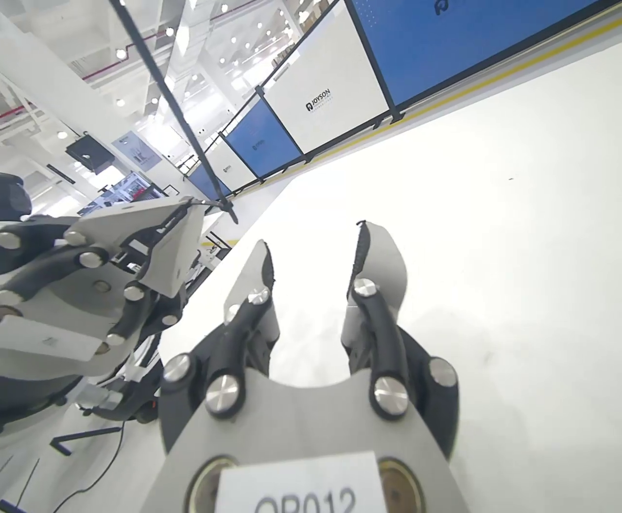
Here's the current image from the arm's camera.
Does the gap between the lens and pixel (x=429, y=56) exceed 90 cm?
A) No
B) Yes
B
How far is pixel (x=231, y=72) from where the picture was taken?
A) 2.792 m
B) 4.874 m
B
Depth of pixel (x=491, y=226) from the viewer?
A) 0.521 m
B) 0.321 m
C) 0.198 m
C
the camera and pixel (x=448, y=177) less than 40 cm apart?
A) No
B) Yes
B
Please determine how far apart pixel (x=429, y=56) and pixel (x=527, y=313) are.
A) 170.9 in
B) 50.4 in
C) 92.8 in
C
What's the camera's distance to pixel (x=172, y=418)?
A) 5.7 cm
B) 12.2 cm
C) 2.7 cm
A
